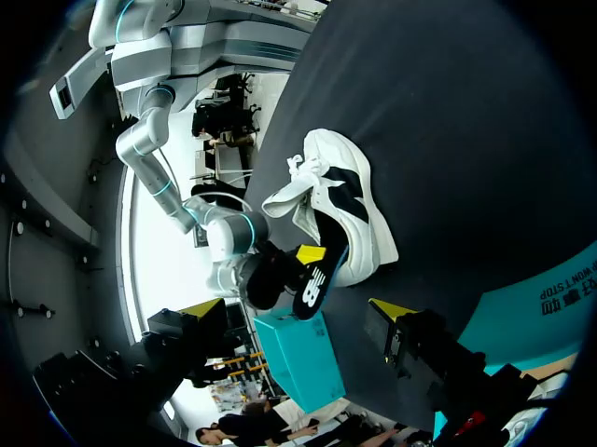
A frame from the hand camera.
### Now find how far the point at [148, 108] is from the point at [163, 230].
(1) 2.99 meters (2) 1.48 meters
1

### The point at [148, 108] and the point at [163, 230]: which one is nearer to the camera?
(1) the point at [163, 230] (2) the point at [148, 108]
2

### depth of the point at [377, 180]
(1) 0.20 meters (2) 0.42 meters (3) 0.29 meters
3

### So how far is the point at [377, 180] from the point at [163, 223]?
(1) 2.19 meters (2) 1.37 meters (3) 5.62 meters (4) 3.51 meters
4

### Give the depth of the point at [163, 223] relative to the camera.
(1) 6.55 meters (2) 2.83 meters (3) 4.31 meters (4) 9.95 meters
2

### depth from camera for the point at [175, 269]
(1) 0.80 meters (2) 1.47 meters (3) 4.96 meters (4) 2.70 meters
4

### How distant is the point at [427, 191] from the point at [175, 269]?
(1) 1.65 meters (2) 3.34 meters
2

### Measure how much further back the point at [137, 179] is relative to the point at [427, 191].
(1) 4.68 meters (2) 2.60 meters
2

